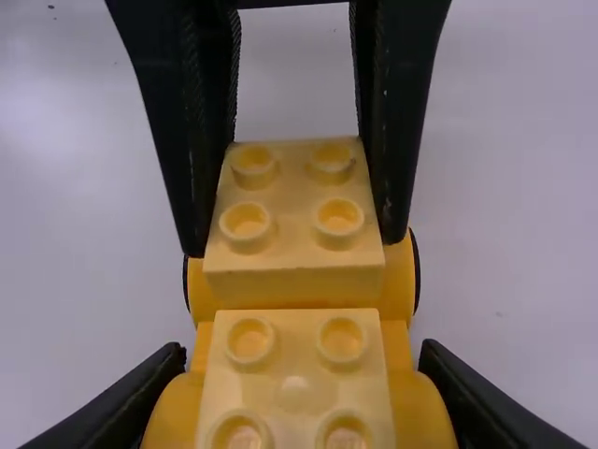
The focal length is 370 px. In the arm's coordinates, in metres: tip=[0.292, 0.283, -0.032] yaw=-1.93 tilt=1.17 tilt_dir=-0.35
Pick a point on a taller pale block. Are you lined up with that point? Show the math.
Taller pale block: pixel (293, 205)
Spot straight below the gripper: (302, 363)
Error right in the image ≈ -0.001 m
Error up in the image ≈ 0.016 m
Image right, in the arm's axes = (cos(yaw), sin(yaw)) = (cos(-1.93), sin(-1.93)) = (-0.352, -0.936)
Image up, in the arm's axes = (-sin(yaw), cos(yaw)) = (0.936, -0.352)
Move = error right × image right + error up × image up = -0.001 × (-0.352, -0.936) + 0.016 × (0.936, -0.352) = (0.015, -0.005) m
Target = tip + move = (0.292, 0.283) + (0.015, -0.005) = (0.307, 0.278) m
Distance to move = √(0.015² + (-0.005)²) = 0.016 m
Lined up (within 0.02 m)? 0.016 < 0.02, so yes
